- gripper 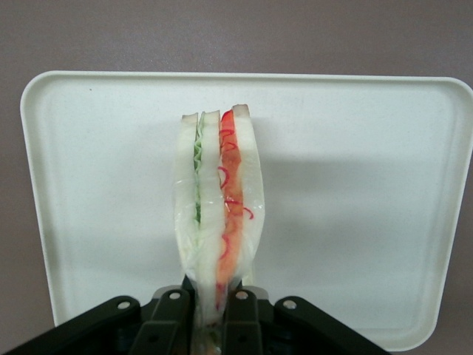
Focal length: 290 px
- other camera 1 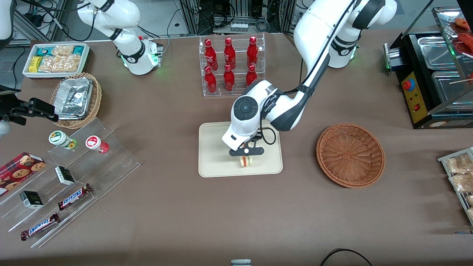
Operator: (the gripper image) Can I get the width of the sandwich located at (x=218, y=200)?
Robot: Approx. 0.042 metres
